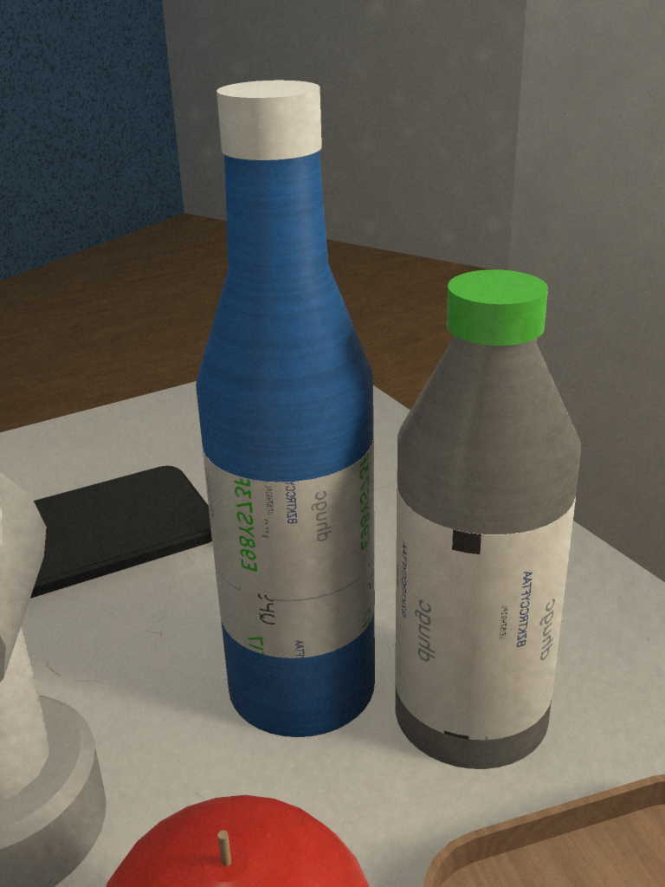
How much distance separates the camera from pixel [227, 297]?
(1) 29.9 centimetres
(2) 48.2 centimetres
(3) 77.5 centimetres
(4) 124.8 centimetres
(1)

Distance of pixel [214, 285] from camera < 600 centimetres?
(1) Yes
(2) No
(1)

what depth is the bottle at [287, 432] at
(1) 29.9 centimetres
(2) 16.7 centimetres
(1)

